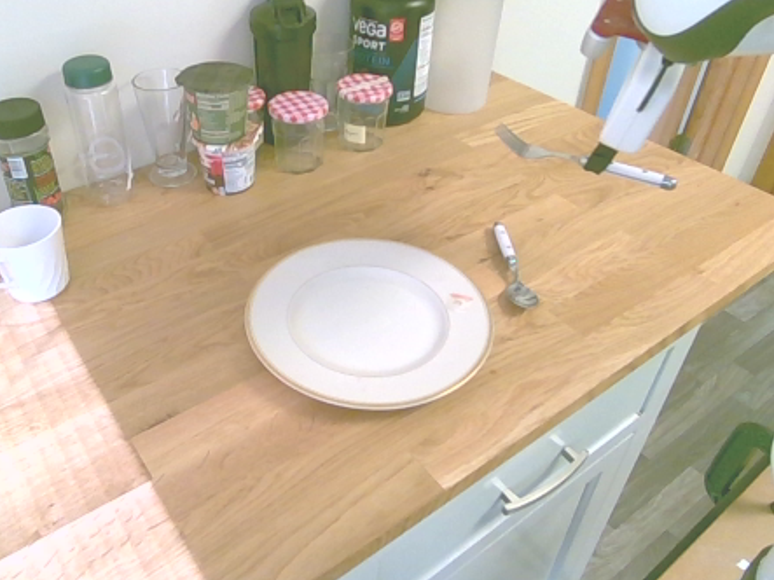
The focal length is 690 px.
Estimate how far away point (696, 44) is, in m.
0.452
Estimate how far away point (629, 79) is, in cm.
57.1
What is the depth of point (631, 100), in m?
0.575
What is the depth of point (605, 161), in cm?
71.7
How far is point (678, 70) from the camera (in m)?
0.570
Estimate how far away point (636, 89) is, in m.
0.570
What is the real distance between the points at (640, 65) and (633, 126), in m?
0.051
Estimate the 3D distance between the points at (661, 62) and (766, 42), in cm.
10.0
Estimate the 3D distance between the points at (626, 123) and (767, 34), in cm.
15.1
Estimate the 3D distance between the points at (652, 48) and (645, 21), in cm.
12.6
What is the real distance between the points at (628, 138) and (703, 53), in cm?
14.6
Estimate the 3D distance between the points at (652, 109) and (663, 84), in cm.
2.1
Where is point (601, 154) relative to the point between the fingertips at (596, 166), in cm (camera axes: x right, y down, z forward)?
-0.8, -0.9, -3.1
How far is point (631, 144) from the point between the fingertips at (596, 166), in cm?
15.2
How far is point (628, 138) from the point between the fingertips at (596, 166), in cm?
15.4
